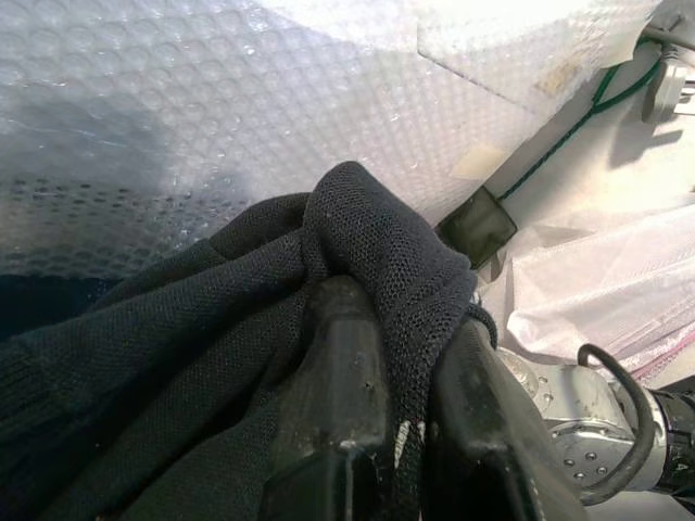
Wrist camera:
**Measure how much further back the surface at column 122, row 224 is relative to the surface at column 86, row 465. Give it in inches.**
4

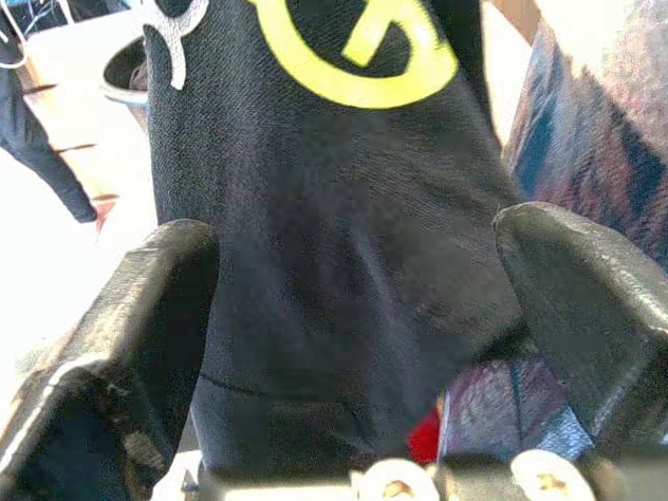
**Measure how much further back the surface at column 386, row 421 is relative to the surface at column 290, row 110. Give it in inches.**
2

